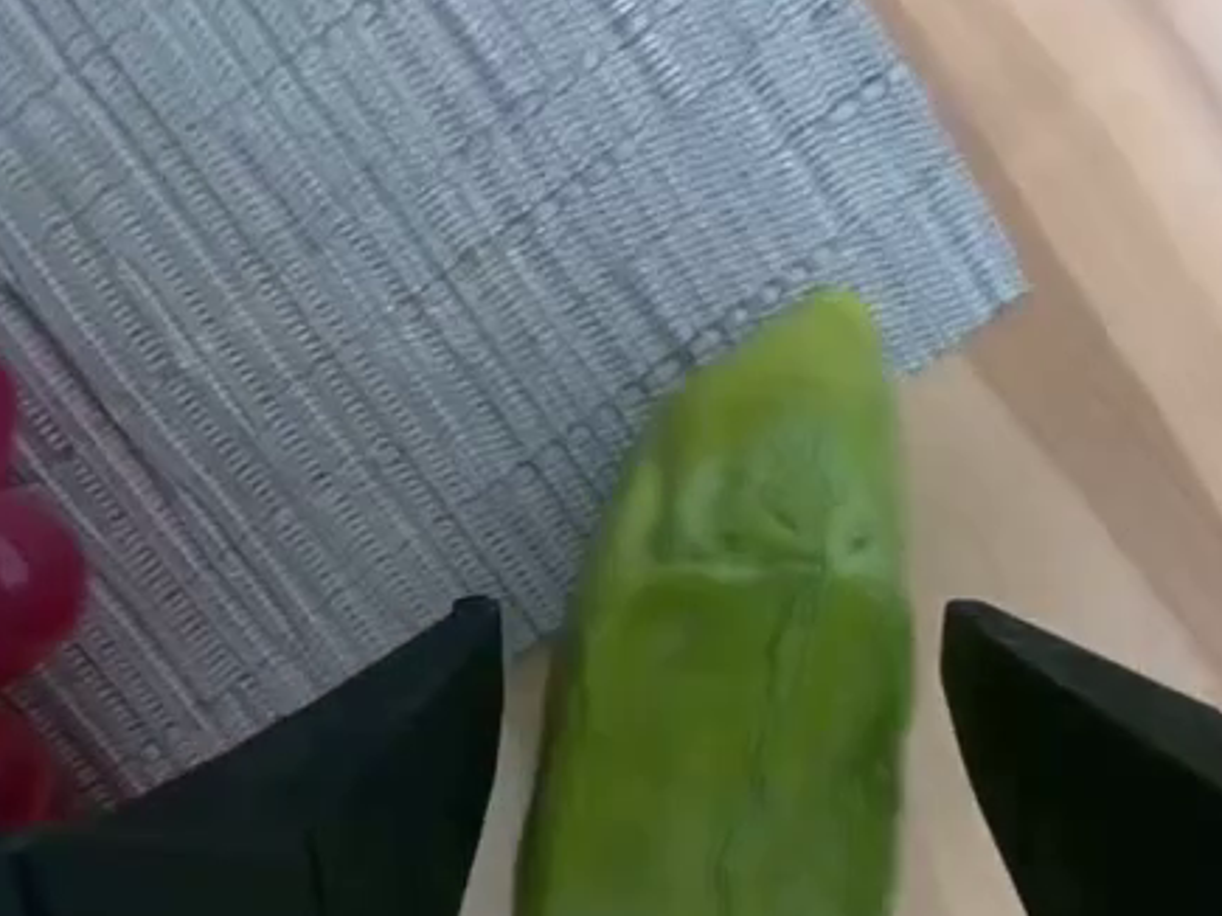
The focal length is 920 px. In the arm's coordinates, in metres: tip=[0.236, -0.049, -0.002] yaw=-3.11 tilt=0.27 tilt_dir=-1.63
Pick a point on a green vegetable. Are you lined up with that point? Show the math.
Green vegetable: pixel (743, 667)
Going straight down, the gripper lands at: (739, 634)
Offset right in the picture ≈ -0.001 m
Offset up in the picture ≈ 0.001 m
Picture right, in the arm's axes = (cos(yaw), sin(yaw)) = (cos(-3.11), sin(-3.11)) = (-1.000, -0.032)
Picture up, in the arm's axes = (-sin(yaw), cos(yaw)) = (0.032, -1.000)
Move = offset right × picture right + offset up × picture up = -0.001 × (-1.000, -0.032) + 0.001 × (0.032, -1.000) = (0.001, -0.001) m
Target = tip + move = (0.236, -0.049) + (0.001, -0.001) = (0.237, -0.050) m
Length of the move = √(0.001² + (-0.001)²) = 0.001 m
Lined up (within 0.02 m)? 0.001 < 0.02, so yes
